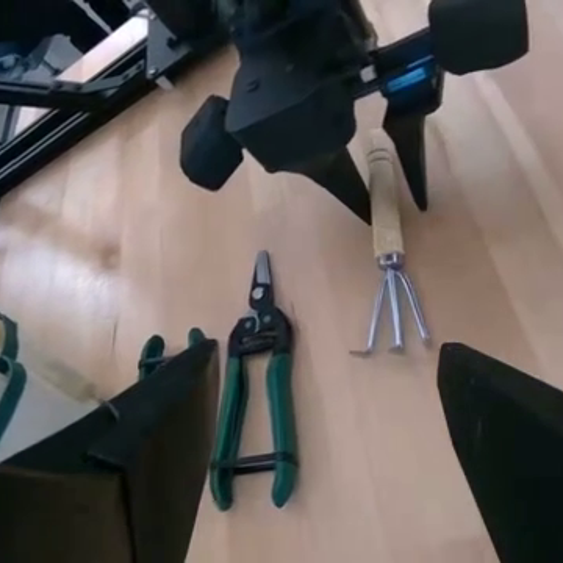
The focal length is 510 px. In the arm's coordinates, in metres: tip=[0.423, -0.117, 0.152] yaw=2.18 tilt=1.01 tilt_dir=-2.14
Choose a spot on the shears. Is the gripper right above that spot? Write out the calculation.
Shears: pixel (282, 410)
Going straight down, the gripper lands at: (498, 478)
Error right in the picture: about -0.107 m
Error up in the picture: about 0.044 m
Picture right, in the arm's axes = (cos(yaw), sin(yaw)) = (cos(2.18), sin(2.18)) = (-0.572, 0.820)
Picture up, in the arm's axes = (-sin(yaw), cos(yaw)) = (-0.820, -0.572)
Move = error right * picture right + error up * picture up = -0.107 * (-0.572, 0.820) + 0.044 * (-0.820, -0.572) = (0.025, -0.113) m
New position = tip + move = (0.423, -0.117) + (0.025, -0.113) = (0.448, -0.230) m
Length of the move = sqrt(0.025^2 + (-0.113)^2) = 0.116 m
Lined up (within 0.02 m)? 0.116 >= 0.02, so no
